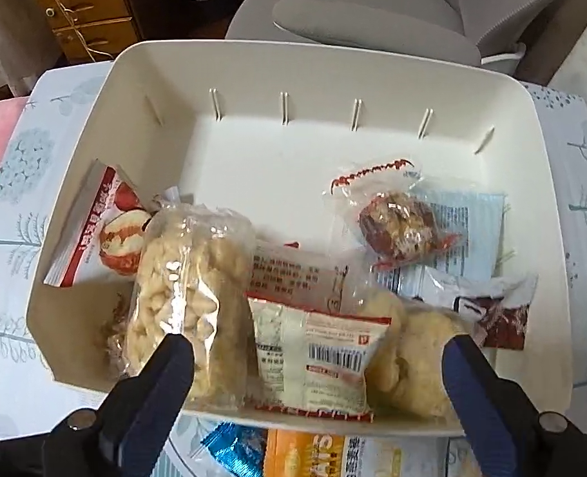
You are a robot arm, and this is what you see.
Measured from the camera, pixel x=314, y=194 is 0.309 meters away.
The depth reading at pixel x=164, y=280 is 0.192 meters.
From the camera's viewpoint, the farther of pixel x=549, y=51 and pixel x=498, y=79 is pixel x=549, y=51.
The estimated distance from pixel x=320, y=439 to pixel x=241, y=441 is 0.051 meters.
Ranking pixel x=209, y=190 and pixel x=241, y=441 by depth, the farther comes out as pixel x=209, y=190.
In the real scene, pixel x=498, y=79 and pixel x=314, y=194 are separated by 0.170 meters, point to point.
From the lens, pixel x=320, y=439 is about 0.216 meters away.
